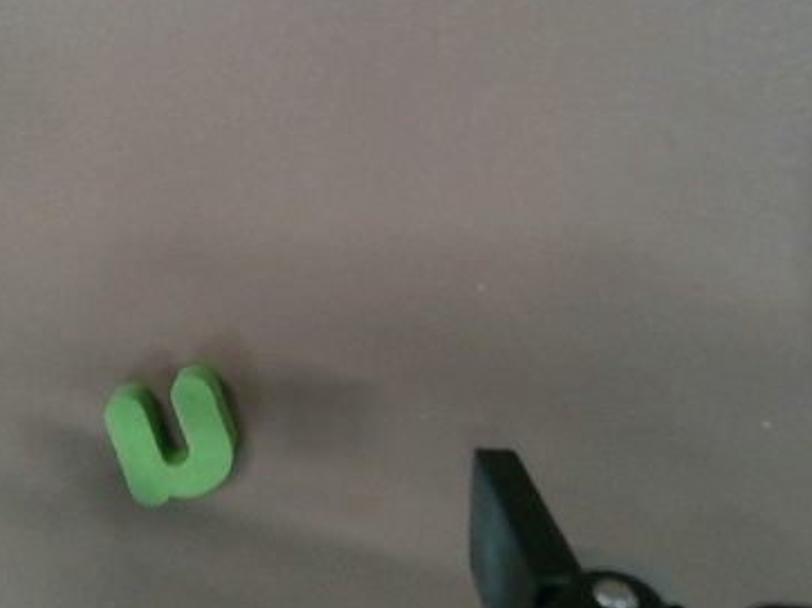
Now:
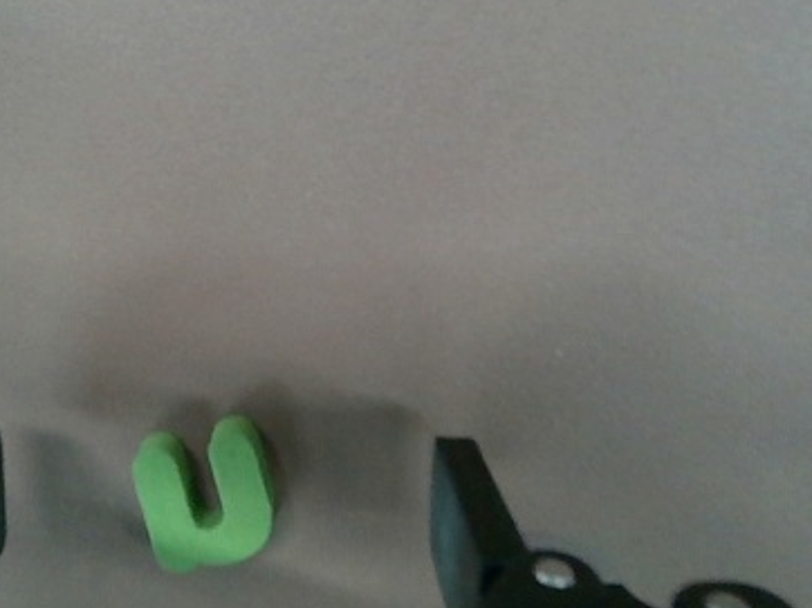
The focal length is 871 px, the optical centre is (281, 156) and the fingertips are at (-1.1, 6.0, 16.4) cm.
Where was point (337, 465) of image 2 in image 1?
[290, 402]
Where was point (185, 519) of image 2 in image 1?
[154, 458]
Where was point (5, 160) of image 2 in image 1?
out of view
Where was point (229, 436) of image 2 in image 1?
[190, 382]
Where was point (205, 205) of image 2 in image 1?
[154, 176]
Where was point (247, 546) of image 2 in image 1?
[212, 479]
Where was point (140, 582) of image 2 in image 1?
[119, 517]
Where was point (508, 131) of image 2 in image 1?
[421, 90]
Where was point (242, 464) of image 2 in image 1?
[203, 406]
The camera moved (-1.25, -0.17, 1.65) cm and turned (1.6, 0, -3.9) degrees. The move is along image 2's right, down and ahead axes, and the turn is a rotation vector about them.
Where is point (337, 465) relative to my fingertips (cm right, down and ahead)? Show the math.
Match in image 1: (290, 402)
Lens distortion: small
Without the rotation = (290, 402) rotated by (-1.6, 0, 3.9) degrees = (272, 429)
Disparity in x = 272 - 337 = -65 px
Pixels from centre = 272 - 281 = -9 px
Depth = (focal length * move right - pixels from centre * move ahead) / disparity = (871 * (-1.25) - (-9) * 1.65) / (-65) = (-1088.75 - (-14.85)) / (-65) = -1073.9 / (-65) = 16.5 cm
Right of the camera = (x - centre x) * depth / focal length = (337 - 281) * 16.5 / 871 = 1.1 cm
Down from the camera = (y - centre y) * depth / focal length = (465 - 156) * 16.5 / 871 = 5.9 cm
Offset = (right, down, depth) - fingertips = (1.1, 5.9, 16.5) - (-1.1, 6.0, 16.4) = (2.2, -0.1, 0.1) cm
Between the fingers? maybe
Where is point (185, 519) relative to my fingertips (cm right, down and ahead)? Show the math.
Match in image 1: (154, 458)
Lens distortion: small
Without the rotation = (154, 458) rotated by (-1.6, 0, 3.9) degrees = (131, 476)
Disparity in x = 131 - 185 = -54 px
Pixels from centre = 131 - 281 = -150 px
Depth = (focal length * move right - pixels from centre * move ahead) / disparity = (871 * (-1.25) - (-150) * 1.65) / (-54) = (-1088.75 - (-247.5)) / (-54) = -841.25 / (-54) = 15.6 cm
Right of the camera = (x - centre x) * depth / focal length = (185 - 281) * 15.6 / 871 = -1.7 cm
Down from the camera = (y - centre y) * depth / focal length = (519 - 156) * 15.6 / 871 = 6.5 cm
Offset = (right, down, depth) - fingertips = (-1.7, 6.5, 15.6) - (-1.1, 6.0, 16.4) = (-0.6, 0.5, -0.8) cm
Between the fingers? yes
